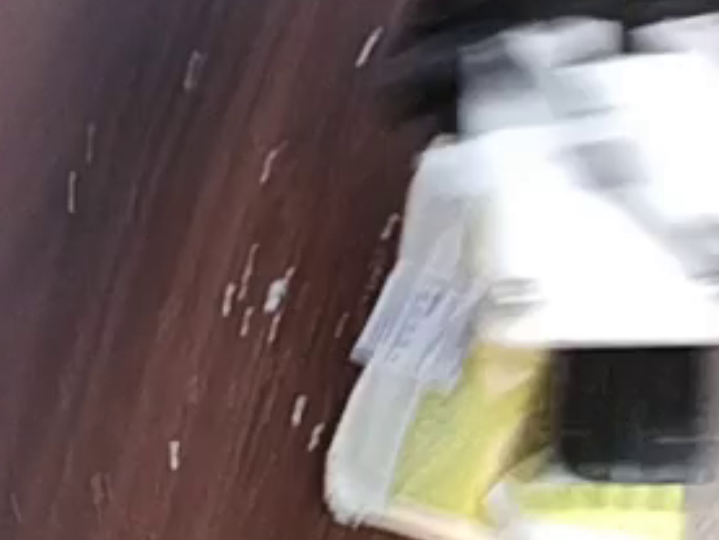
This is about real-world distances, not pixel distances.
> Checking: how far is the point at (502, 338) from the point at (481, 414)?
12.2 centimeters
> Estimate depth: the point at (429, 99).
18.2 centimeters, roughly.
> In this photo, does the point at (471, 318) lie less than 50 centimeters from the point the shot was taken from? (Y/N)
Y
